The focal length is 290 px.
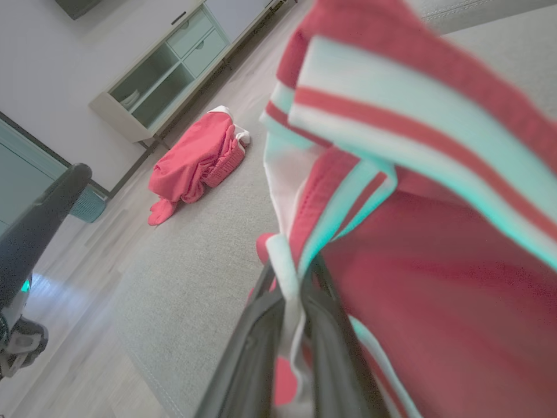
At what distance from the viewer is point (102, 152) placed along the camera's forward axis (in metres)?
2.101

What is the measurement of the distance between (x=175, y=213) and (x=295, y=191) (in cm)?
37.6

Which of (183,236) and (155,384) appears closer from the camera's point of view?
(155,384)

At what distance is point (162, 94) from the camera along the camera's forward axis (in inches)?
83.75

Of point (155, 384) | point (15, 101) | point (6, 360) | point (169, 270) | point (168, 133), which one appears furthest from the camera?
point (168, 133)

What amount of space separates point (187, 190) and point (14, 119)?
2104mm

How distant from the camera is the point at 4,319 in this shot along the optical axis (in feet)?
0.457

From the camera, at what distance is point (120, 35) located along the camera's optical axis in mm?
2059

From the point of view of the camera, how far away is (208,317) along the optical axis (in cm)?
25.7

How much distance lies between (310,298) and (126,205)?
2262 millimetres

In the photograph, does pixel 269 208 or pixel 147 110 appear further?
pixel 147 110

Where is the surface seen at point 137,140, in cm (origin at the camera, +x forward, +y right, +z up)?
(215.7, -102.2, 49.2)

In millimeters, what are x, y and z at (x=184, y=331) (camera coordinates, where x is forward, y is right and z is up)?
(272, -92, -119)

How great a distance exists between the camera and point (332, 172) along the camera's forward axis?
8.9 cm

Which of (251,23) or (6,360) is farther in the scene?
(251,23)

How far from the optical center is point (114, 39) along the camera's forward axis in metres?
2.036

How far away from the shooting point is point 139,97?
80.00 inches

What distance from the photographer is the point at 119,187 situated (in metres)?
2.251

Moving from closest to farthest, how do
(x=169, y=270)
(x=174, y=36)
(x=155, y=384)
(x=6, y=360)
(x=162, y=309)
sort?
1. (x=6, y=360)
2. (x=155, y=384)
3. (x=162, y=309)
4. (x=169, y=270)
5. (x=174, y=36)

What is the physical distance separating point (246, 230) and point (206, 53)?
7.578 feet

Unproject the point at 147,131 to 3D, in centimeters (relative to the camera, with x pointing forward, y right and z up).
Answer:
(199.2, -87.6, 51.6)

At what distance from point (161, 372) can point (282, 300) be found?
0.263 metres

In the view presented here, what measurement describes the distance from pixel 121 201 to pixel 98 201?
0.572 feet
